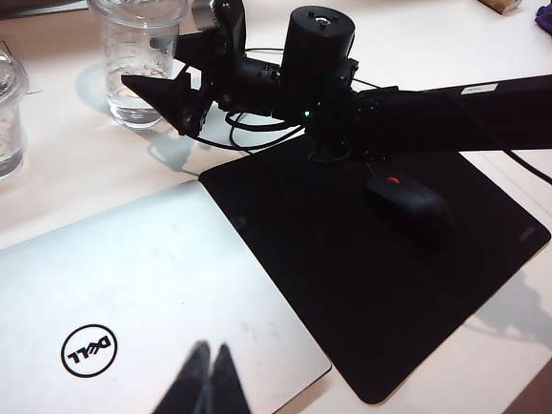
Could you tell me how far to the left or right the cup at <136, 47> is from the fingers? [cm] Left: 11.1 centimeters.
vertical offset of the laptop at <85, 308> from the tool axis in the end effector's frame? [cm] Down: 17.9 centimeters.
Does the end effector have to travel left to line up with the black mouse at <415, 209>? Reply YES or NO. NO.
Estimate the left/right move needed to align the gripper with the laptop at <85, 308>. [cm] Left: 13.1 centimeters.
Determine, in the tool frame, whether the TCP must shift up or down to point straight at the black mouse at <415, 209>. Down.
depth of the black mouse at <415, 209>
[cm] 49.0 centimeters.
